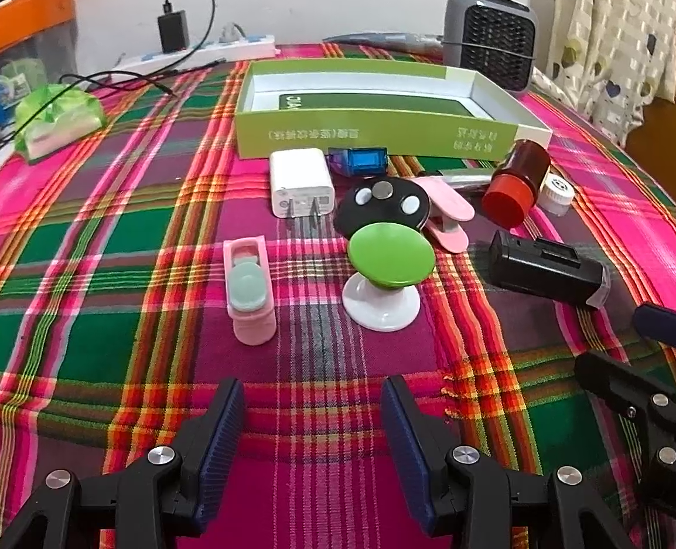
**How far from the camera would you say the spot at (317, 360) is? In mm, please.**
132mm.

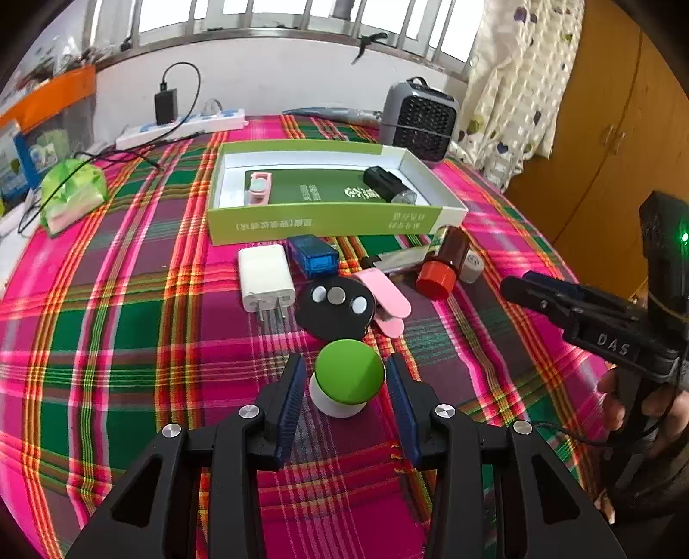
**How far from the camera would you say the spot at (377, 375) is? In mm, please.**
119mm.

